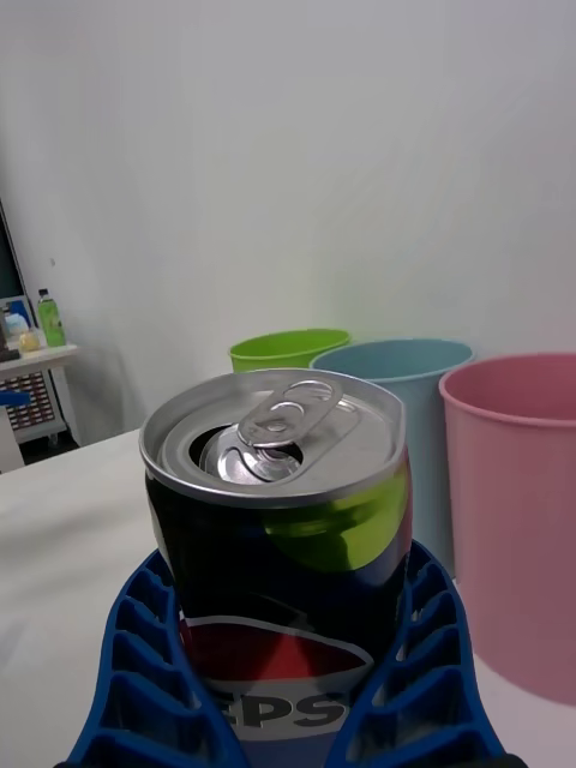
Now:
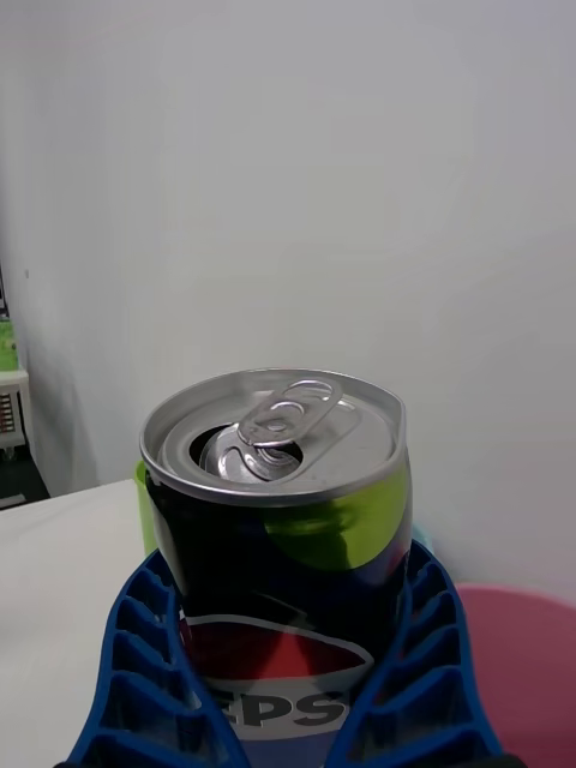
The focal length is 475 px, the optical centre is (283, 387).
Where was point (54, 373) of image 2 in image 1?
[95, 348]
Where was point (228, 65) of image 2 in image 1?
[256, 16]
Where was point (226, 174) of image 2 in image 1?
[263, 113]
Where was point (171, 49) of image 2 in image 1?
[196, 12]
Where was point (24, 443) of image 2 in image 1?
[65, 429]
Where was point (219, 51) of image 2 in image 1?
[245, 5]
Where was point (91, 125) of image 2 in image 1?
[116, 99]
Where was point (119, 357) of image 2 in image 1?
[167, 308]
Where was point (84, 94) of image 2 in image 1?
[106, 71]
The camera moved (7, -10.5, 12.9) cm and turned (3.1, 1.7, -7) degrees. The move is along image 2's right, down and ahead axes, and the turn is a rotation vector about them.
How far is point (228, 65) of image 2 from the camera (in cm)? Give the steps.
Match in image 1: (256, 16)
Lens distortion: too large to triangulate
Depth by eye ≈ 55.7 cm
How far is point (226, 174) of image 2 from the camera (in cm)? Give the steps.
Match in image 1: (263, 113)
Lens distortion: small
Without the rotation = (263, 113) rotated by (-3.1, -1.7, 7) degrees = (281, 145)
Disparity in x = 281 - 226 = 55 px
Pixels from centre = 281 - 283 = -2 px
Depth = (focal length · move right - pixels from centre · move ahead) / disparity = (475 · 7 - (-2) · 12.9) / 55 = (3325 - (-25.8)) / 55 = 3350.8 / 55 = 60.9 cm
